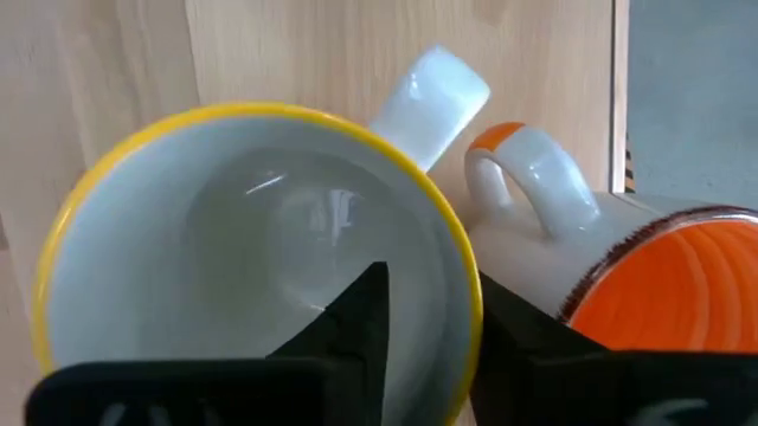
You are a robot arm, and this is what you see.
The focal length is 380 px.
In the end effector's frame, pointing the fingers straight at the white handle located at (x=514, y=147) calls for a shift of 24 mm to the right and 36 mm up.
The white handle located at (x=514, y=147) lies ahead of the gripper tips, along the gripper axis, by 7 mm.
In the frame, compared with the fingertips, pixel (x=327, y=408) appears lower.
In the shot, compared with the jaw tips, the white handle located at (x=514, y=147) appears higher.
